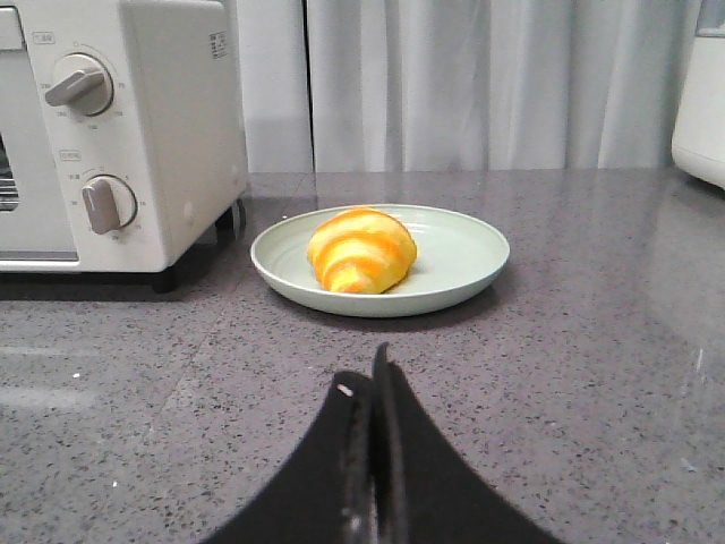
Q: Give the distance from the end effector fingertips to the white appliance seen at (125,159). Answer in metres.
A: 0.301
